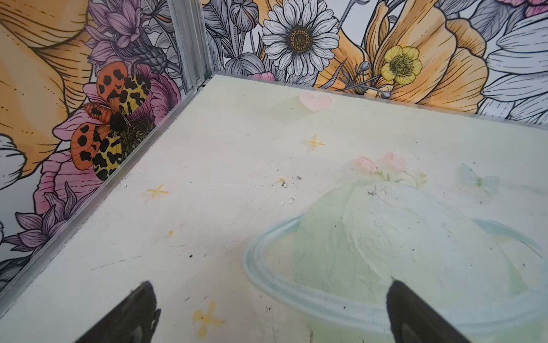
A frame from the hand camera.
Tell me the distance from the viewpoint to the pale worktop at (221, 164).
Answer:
286 millimetres
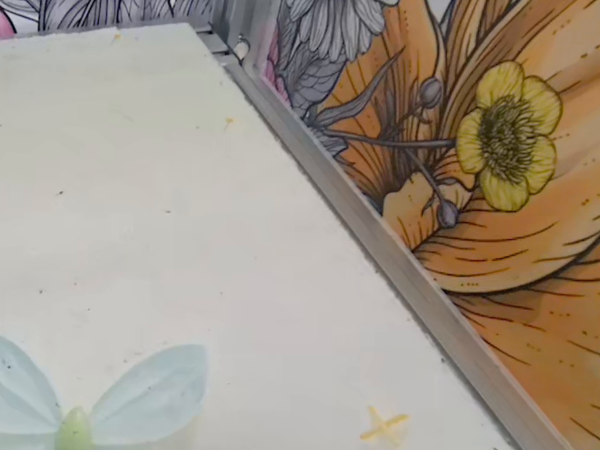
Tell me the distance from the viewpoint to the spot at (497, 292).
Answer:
366 millimetres
